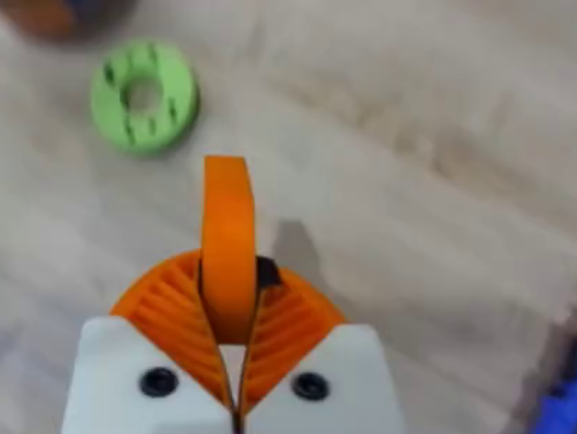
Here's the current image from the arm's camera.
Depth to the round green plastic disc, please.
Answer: The camera is 41.8 centimetres from the round green plastic disc.
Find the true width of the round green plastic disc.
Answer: Just about 8.9 centimetres.
